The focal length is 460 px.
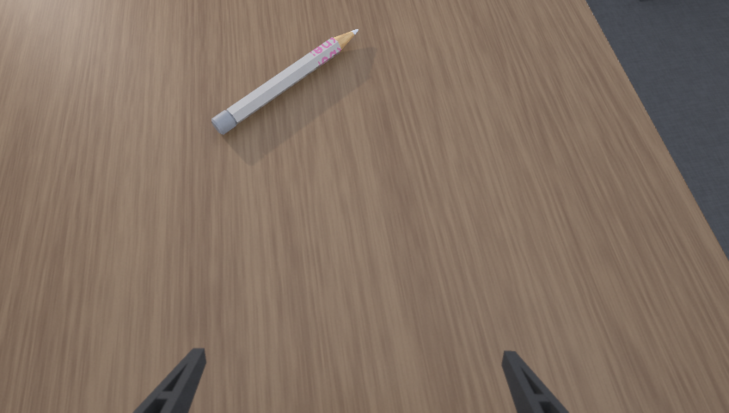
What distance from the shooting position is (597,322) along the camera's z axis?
19.1 cm

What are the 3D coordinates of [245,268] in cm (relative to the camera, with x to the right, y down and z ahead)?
(-5.3, 2.8, 20.7)

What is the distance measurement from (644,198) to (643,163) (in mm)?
19

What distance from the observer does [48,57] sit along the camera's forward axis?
0.883 ft

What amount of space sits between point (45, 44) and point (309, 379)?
25.1cm

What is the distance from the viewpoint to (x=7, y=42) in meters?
0.276

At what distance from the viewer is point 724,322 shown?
190 mm

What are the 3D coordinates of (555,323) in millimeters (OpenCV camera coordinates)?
(79, 48, 192)

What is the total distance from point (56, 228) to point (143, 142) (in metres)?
0.058

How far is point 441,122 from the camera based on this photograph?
23.9 cm

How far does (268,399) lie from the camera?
182 millimetres

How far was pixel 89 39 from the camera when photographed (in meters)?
0.275

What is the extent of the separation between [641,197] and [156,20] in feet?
0.932

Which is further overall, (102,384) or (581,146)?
(581,146)

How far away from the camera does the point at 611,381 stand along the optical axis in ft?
0.593

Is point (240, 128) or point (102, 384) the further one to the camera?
point (240, 128)

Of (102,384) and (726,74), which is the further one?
(726,74)

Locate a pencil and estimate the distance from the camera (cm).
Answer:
(279,83), 24.4 cm
